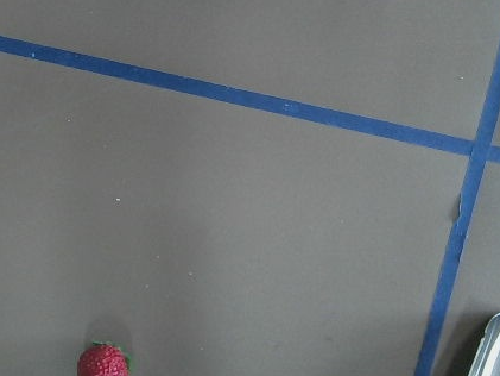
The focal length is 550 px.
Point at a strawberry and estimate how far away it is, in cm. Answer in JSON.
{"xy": [103, 369], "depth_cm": 33.6}
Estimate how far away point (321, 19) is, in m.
0.339
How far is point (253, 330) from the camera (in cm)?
35.1
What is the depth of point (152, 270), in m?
0.352
